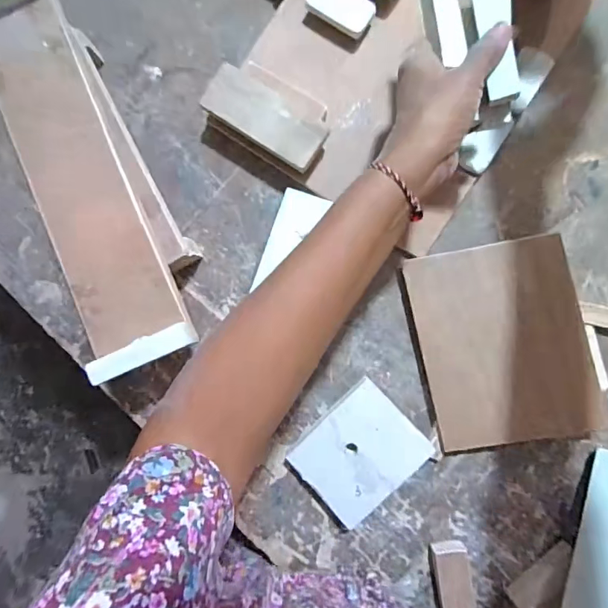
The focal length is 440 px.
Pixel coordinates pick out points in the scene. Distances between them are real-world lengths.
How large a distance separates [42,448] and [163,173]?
56.32 inches

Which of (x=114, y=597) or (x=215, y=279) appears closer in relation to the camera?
(x=114, y=597)

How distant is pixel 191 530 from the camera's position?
0.712 ft

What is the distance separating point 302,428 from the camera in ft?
1.395

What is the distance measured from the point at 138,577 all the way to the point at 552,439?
0.364 m

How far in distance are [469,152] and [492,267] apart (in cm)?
10.4

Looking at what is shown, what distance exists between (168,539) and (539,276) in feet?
1.135

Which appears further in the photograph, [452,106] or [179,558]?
[452,106]

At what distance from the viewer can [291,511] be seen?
1.408 feet

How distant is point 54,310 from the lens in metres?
0.431

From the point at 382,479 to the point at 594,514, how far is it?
0.171 meters

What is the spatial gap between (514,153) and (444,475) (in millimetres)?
301

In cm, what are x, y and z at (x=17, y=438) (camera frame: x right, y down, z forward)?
(-95.4, 44.2, 146.5)

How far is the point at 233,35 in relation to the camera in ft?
1.349

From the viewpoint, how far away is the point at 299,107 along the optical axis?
0.376 meters

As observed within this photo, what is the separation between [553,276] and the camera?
1.278 feet

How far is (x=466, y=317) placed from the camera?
400 mm

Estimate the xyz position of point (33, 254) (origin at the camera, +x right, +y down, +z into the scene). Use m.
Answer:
(-0.275, -0.051, 0.431)

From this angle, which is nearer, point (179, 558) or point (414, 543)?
point (179, 558)

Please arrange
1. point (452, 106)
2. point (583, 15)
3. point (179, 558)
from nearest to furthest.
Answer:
point (179, 558) → point (452, 106) → point (583, 15)

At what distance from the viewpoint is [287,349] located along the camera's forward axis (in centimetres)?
26.4

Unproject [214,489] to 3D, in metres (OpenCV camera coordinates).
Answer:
(-0.046, 0.094, 0.236)

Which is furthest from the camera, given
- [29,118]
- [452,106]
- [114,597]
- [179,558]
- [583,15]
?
[583,15]
